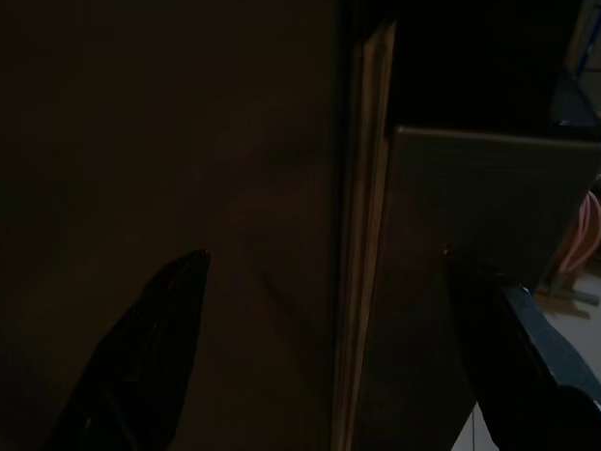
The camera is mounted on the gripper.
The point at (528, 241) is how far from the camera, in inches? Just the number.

4.4

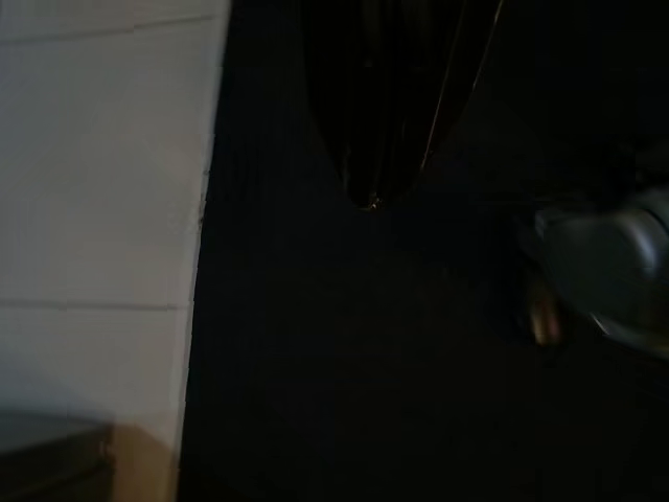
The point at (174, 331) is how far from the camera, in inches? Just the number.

25.8

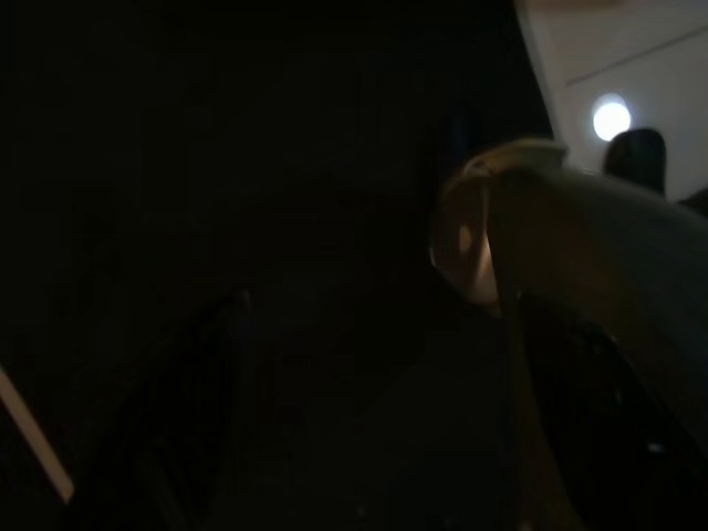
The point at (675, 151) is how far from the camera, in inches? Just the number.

23.1

